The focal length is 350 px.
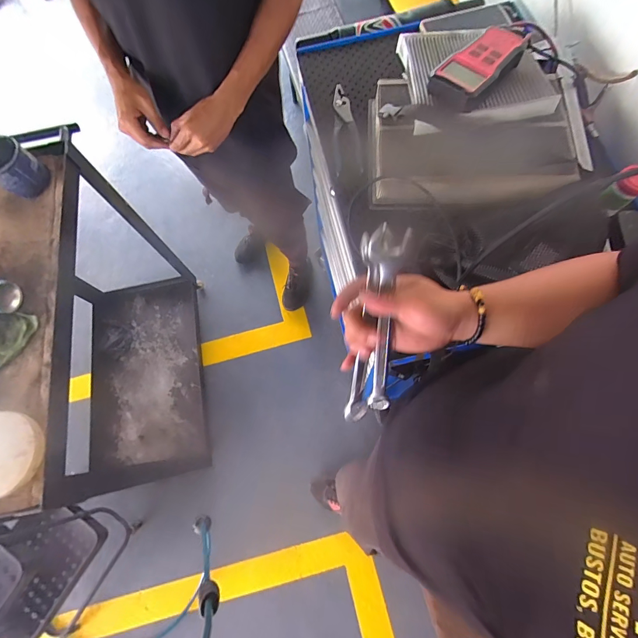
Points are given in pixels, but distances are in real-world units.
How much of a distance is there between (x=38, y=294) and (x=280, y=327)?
2.903 ft

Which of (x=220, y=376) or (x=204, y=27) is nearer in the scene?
(x=204, y=27)

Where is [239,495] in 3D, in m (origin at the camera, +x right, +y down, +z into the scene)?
(-0.306, 0.681, 1.335)

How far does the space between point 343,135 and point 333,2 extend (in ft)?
4.464

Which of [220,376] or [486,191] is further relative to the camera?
[220,376]

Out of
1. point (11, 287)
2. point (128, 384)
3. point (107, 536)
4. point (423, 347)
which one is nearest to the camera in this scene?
point (423, 347)

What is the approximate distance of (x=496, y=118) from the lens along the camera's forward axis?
1.726 feet

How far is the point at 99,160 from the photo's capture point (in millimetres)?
1832

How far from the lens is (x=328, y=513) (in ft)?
4.324

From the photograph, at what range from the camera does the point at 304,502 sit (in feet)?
4.417

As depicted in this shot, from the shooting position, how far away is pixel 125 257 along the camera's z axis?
5.480ft

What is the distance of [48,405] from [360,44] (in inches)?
36.79

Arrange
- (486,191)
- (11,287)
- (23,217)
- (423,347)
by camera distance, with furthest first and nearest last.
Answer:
(23,217) → (11,287) → (486,191) → (423,347)

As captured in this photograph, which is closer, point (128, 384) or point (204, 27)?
point (204, 27)

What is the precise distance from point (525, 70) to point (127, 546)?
1734 mm

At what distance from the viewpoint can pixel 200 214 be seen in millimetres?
1876

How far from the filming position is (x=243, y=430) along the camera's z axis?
142.2cm

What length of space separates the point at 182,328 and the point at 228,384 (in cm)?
31.2

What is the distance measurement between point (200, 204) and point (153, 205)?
9.19 inches

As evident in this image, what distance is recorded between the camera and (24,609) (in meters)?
1.152

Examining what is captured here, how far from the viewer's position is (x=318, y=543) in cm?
127.7

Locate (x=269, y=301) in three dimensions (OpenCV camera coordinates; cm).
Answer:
(-22.0, -7.9, 154.6)

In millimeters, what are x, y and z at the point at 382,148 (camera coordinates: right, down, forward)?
(102, -272, 553)
